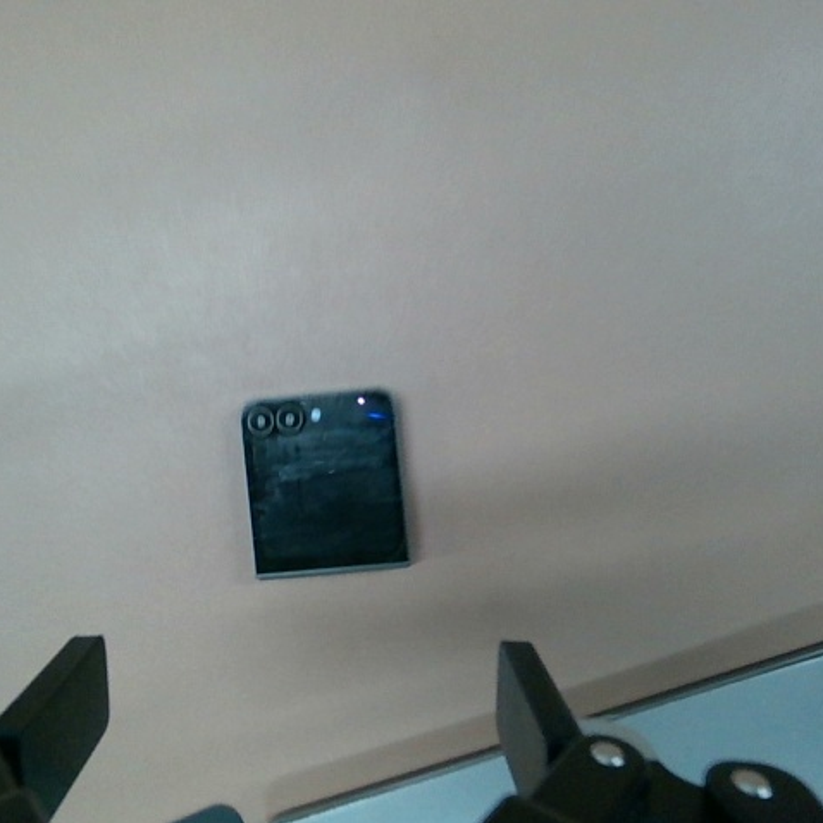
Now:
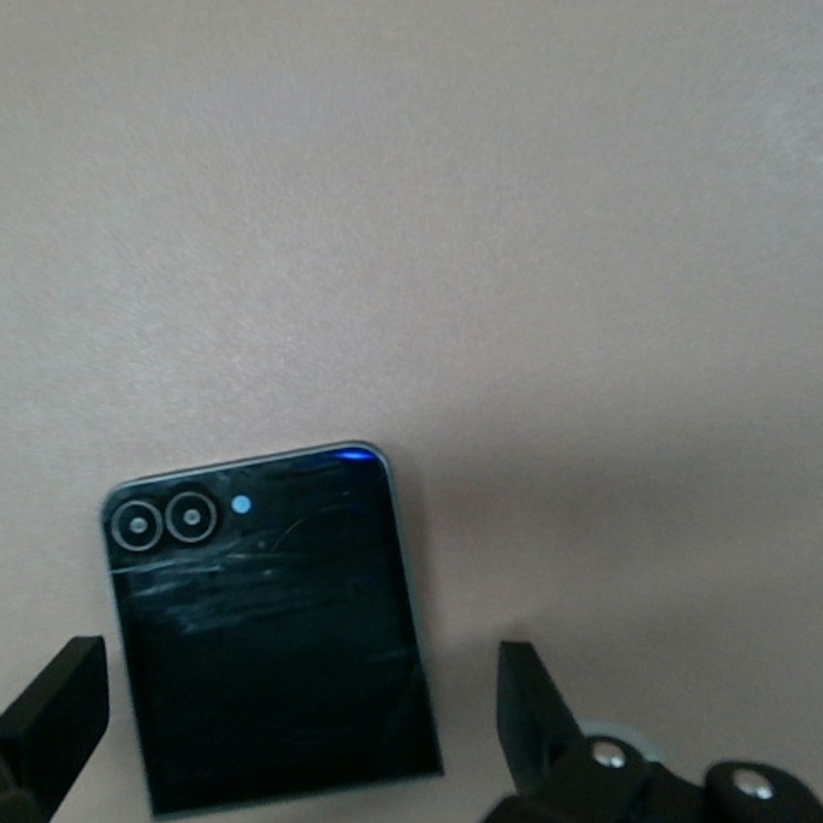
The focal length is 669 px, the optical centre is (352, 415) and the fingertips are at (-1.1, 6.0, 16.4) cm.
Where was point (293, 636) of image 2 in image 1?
[338, 485]
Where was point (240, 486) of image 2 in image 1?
[315, 404]
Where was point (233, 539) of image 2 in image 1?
[310, 432]
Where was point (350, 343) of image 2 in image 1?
[379, 336]
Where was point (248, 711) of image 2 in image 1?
[312, 522]
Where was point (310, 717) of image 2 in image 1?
[344, 526]
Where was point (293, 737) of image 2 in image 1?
[334, 537]
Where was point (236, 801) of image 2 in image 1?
[299, 570]
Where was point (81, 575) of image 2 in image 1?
[220, 449]
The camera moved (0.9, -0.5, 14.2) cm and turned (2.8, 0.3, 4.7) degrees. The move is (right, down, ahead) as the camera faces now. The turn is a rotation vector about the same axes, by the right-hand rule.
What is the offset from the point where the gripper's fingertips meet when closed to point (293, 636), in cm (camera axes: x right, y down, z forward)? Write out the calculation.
In image 1: (338, 485)
Lens distortion: small
Corrected for the turn = (338, 485) rotated by (-2.8, -0.3, -4.7) degrees = (342, 519)
Parallax in y = 519 − 636 = -117 px
Pixels from centre = 519 − 415 = 104 px
Depth = (focal length × move down − pixels from centre × move ahead) ÷ parallax = (669 × (-0.5) − 104 × 14.2) ÷ (-117) = (-334.5 − 1476.8) ÷ (-117) = -1811.3 ÷ (-117) = 15.5 cm
Right of the camera = (x − centre x) × depth ÷ focal length = (293 − 352) × 15.5 ÷ 669 = -1.4 cm
Down from the camera = (y − centre y) × depth ÷ focal length = (636 − 415) × 15.5 ÷ 669 = 5.1 cm
Offset = (right, down, depth) − fingertips = (-1.4, 5.1, 15.5) − (-1.1, 6.0, 16.4) = (-0.3, -0.9, -0.9) cm
If I closed now, would that point be between the fingertips? yes
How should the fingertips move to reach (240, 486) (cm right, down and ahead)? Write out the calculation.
In image 1: (315, 404)
Lens distortion: small
Corrected for the turn = (315, 404) rotated by (-2.8, -0.3, -4.7) degrees = (312, 440)
Parallax in x = 312 − 240 = 72 px
Pixels from centre = 312 − 352 = -40 px
Depth = (focal length × move right − pixels from centre × move ahead) ÷ parallax = (669 × 0.9 − (-40) × 14.2) ÷ 72 = (602.1 − (-568)) ÷ 72 = 1170.1 ÷ 72 = 16.3 cm
Right of the camera = (x − centre x) × depth ÷ focal length = (240 − 352) × 16.3 ÷ 669 = -2.7 cm
Down from the camera = (y − centre y) × depth ÷ focal length = (486 − 415) × 16.3 ÷ 669 = 1.7 cm
Offset = (right, down, depth) − fingertips = (-2.7, 1.7, 16.3) − (-1.1, 6.0, 16.4) = (-1.6, -4.3, -0.1) cm
If I closed now, would that point be between the fingertips? no
